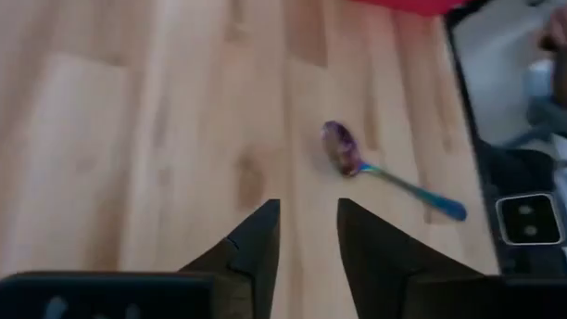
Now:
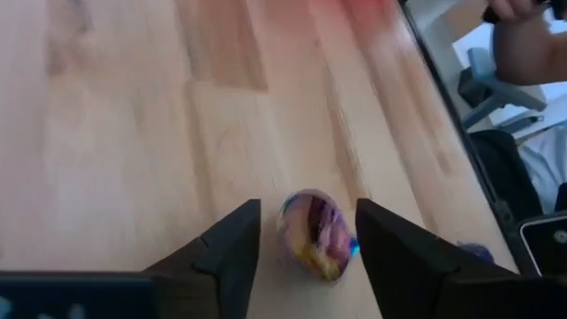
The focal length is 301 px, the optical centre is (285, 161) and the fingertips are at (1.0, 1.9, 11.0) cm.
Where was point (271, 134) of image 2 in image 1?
[325, 94]
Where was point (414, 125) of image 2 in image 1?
[430, 116]
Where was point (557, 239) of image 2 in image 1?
[521, 211]
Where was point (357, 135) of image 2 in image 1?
[381, 110]
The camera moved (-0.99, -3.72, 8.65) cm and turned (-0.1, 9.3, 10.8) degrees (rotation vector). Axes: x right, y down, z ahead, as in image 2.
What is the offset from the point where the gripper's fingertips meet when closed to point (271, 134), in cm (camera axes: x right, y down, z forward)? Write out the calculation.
Match in image 1: (325, 94)
Lens distortion: small
Corrected for the turn = (325, 94) rotated by (0.1, -9.3, -10.8) degrees = (263, 92)
Disparity in y = 92 − 134 = -42 px
Pixels from centre = 92 − 161 = -69 px
Depth = (focal length × move down − pixels from centre × move ahead) / disparity = (301 × (-3.72) − (-69) × 8.65) / (-42) = (-1119.72 − (-596.85)) / (-42) = -522.87 / (-42) = 12.4 cm
Right of the camera = (x − centre x) × depth / focal length = (271 − 285) × 12.4 / 301 = -0.6 cm
Down from the camera = (y − centre y) × depth / focal length = (134 − 161) × 12.4 / 301 = -1.1 cm
From the fingertips = (right, down, depth) − fingertips = (-0.6, -1.1, 12.4) − (1.0, 1.9, 11.0) = (-1.6, -3.0, 1.4) cm
Would the fingertips close on that exact spot? no
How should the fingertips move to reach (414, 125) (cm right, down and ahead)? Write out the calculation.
Match in image 1: (430, 116)
Lens distortion: small
Corrected for the turn = (430, 116) rotated by (0.1, -9.3, -10.8) degrees = (364, 98)
Disparity in x = 364 − 414 = -50 px
Pixels from centre = 364 − 285 = 79 px
Depth = (focal length × move right − pixels from centre × move ahead) / disparity = (301 × (-0.99) − 79 × 8.65) / (-50) = (-297.99 − 683.35) / (-50) = -981.34 / (-50) = 19.6 cm
Right of the camera = (x − centre x) × depth / focal length = (414 − 285) × 19.6 / 301 = 8.4 cm
Down from the camera = (y − centre y) × depth / focal length = (125 − 161) × 19.6 / 301 = -2.3 cm
From the fingertips = (right, down, depth) − fingertips = (8.4, -2.3, 19.6) − (1.0, 1.9, 11.0) = (7.4, -4.2, 8.6) cm
Would the fingertips close on that exact spot? no
